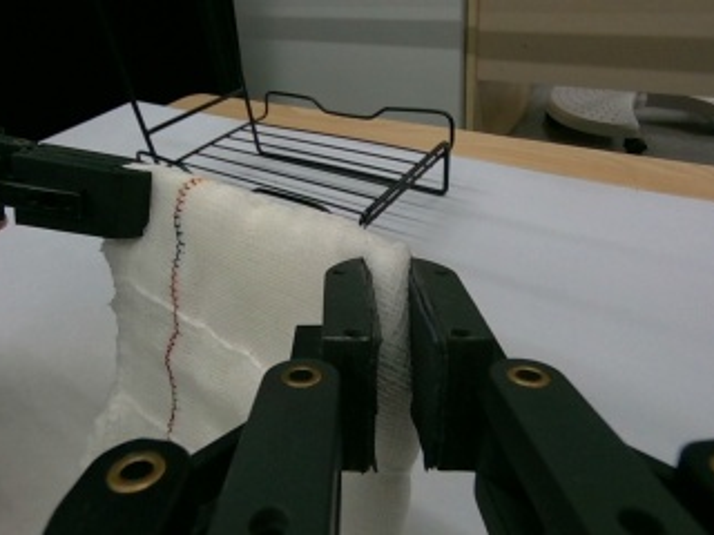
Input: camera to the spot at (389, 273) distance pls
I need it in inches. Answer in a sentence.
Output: The estimated depth of the spot at (389, 273) from the camera is 3.9 in.
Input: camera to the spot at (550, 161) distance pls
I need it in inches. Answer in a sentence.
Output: From the lens, the spot at (550, 161) is about 16.8 in away.
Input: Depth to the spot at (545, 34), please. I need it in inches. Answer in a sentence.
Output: From where the picture was taken, the spot at (545, 34) is about 50.3 in away.
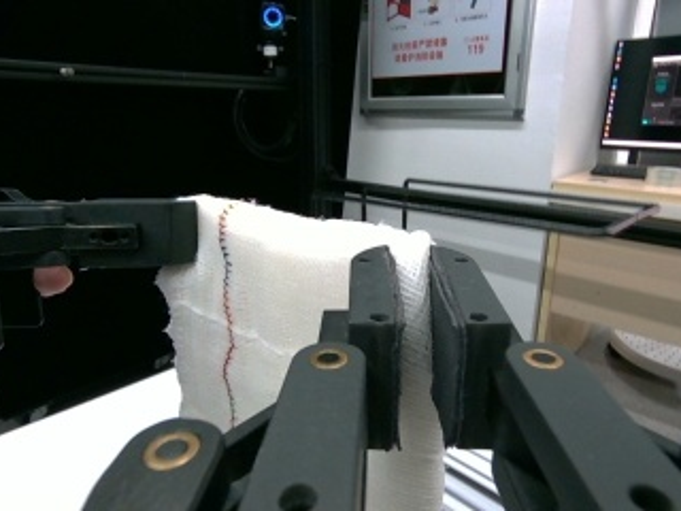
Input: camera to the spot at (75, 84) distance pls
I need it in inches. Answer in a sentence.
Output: The estimated depth of the spot at (75, 84) from the camera is 46.0 in.
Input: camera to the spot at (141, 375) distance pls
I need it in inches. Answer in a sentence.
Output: From the lens, the spot at (141, 375) is about 66.3 in away.
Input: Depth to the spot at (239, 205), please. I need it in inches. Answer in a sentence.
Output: From where the picture was taken, the spot at (239, 205) is about 6.8 in away.
